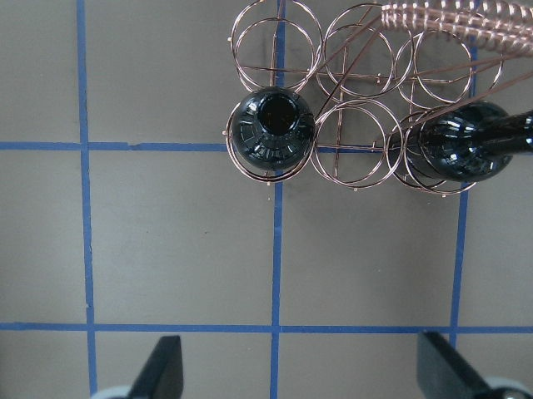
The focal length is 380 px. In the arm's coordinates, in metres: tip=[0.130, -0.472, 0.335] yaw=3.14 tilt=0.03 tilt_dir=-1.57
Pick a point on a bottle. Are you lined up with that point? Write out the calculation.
Bottle: at (265, 147)
Going straight down, the gripper lands at: (278, 228)
Gap right in the picture ≈ -0.013 m
Gap up in the picture ≈ 0.091 m
Picture right, in the arm's axes = (cos(yaw), sin(yaw)) = (cos(3.14), sin(3.14)) = (-1.000, 0.002)
Picture up, in the arm's axes = (-sin(yaw), cos(yaw)) = (-0.002, -1.000)
Move = gap right × picture right + gap up × picture up = -0.013 × (-1.000, 0.002) + 0.091 × (-0.002, -1.000) = (0.013, -0.091) m
Target = tip + move = (0.130, -0.472) + (0.013, -0.091) = (0.143, -0.563) m
Distance to move = √(0.013² + (-0.091)²) = 0.092 m
Lined up (within 0.02 m)? 0.092 ≥ 0.02, so no
